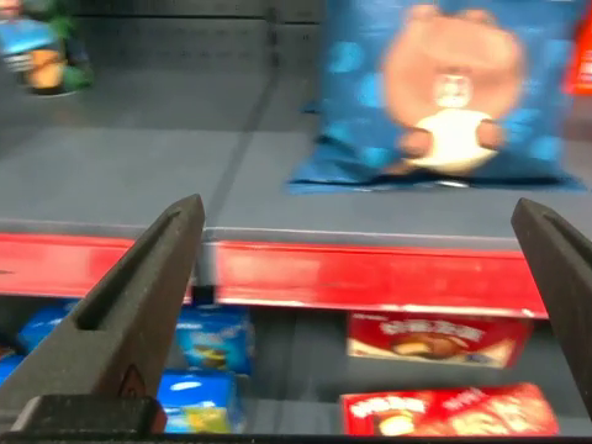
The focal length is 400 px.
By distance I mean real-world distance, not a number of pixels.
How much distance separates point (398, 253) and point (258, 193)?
0.351ft

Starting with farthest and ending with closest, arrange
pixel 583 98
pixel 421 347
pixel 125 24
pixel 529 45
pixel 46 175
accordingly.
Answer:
pixel 421 347 > pixel 125 24 > pixel 583 98 > pixel 46 175 > pixel 529 45

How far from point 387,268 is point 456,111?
105 millimetres

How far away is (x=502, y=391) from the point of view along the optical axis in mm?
481

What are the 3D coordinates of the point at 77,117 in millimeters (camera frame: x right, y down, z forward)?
(-208, -100, 404)

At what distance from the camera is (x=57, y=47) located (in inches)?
16.65

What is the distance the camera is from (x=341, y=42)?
0.833 feet

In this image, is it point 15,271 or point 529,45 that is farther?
point 15,271

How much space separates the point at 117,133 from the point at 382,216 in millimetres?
254

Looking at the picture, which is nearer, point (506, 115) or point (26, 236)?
point (506, 115)

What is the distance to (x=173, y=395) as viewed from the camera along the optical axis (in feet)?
1.63

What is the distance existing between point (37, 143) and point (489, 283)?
0.38 m

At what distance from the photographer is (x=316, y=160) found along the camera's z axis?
29.1cm

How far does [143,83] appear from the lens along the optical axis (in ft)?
1.54

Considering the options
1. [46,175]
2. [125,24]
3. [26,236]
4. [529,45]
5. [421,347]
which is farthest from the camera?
[421,347]

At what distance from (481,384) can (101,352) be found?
64.8 centimetres

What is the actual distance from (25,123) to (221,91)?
0.601ft

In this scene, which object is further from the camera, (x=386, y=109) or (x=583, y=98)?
(x=583, y=98)

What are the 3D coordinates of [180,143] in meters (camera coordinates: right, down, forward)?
(-0.097, -0.067, 0.351)

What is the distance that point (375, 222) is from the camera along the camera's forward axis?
25.1 cm

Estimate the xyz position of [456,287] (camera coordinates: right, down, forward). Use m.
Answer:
(0.099, 0.041, 0.238)

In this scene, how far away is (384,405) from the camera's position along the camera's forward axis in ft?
1.59

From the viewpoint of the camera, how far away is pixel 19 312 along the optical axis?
67.4 cm
